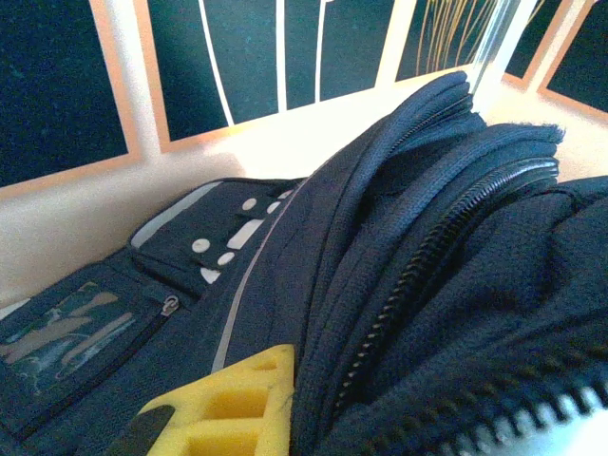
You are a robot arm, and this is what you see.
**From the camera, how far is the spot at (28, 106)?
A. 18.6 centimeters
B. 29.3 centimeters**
B

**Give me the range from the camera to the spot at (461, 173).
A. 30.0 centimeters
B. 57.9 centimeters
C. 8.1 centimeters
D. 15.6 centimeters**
C

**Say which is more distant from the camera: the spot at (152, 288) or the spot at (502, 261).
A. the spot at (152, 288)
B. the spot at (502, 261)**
A

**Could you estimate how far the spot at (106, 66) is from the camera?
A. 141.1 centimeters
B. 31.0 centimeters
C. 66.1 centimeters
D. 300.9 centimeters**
B

